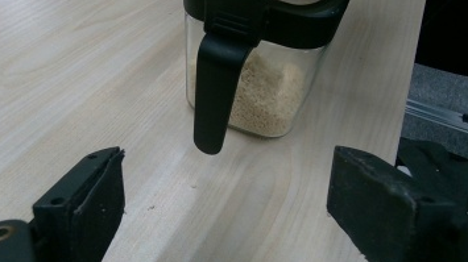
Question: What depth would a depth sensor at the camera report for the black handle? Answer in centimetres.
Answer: 11.0 centimetres

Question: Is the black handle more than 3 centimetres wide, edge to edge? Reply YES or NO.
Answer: NO

